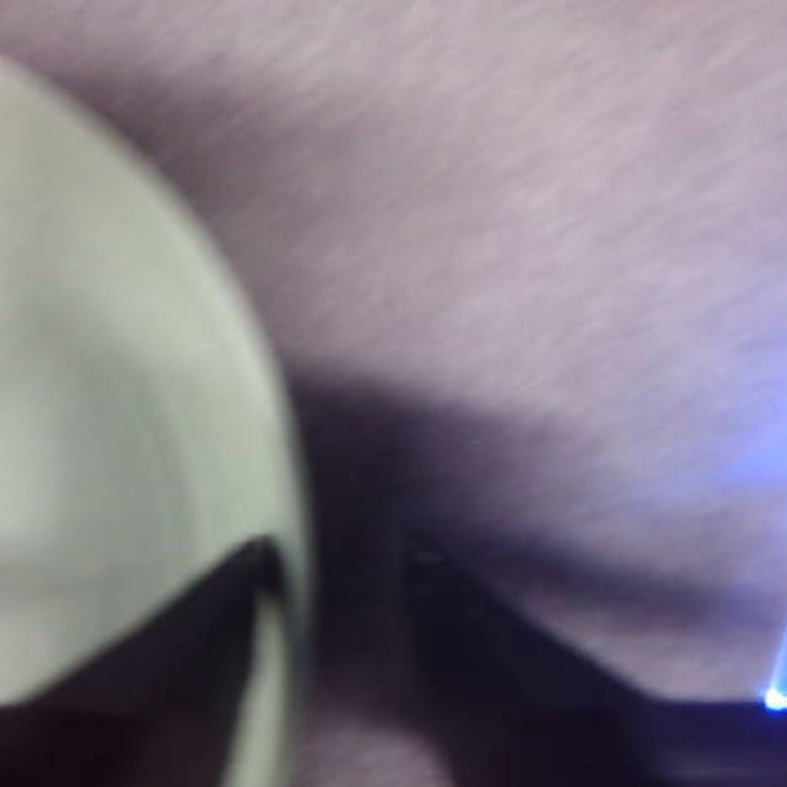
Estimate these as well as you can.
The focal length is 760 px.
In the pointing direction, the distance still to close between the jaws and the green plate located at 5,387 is 2.5 cm.
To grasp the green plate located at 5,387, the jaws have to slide left.
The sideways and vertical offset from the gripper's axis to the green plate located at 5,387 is 6.4 cm to the left and 2.3 cm up.
